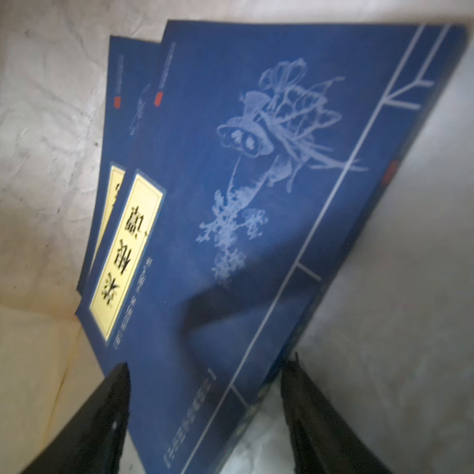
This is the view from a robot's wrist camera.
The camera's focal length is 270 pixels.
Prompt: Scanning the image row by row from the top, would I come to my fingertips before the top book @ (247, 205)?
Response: No.

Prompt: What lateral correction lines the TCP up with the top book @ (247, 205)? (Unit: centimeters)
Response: Right: 1.4 centimeters.

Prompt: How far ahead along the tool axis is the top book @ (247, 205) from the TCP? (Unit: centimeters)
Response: 2.7 centimeters.

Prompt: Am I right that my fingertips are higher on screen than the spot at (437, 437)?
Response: Yes.

